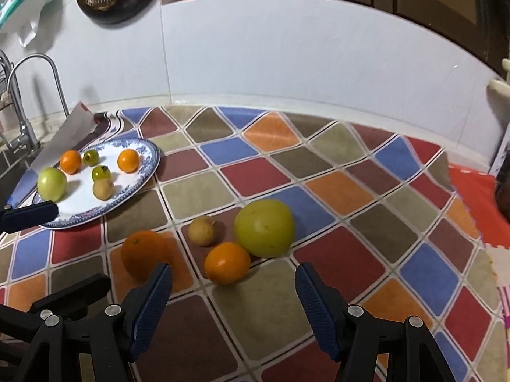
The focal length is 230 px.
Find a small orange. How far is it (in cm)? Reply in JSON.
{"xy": [227, 262], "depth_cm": 15.9}
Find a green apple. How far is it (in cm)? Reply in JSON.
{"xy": [51, 182], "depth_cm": 23.0}
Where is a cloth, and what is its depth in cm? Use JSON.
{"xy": [341, 190], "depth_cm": 25.7}
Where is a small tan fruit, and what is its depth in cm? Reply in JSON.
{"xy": [202, 231], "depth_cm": 19.1}
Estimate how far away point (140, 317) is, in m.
0.073
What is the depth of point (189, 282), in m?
0.176
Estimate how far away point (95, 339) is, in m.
0.055
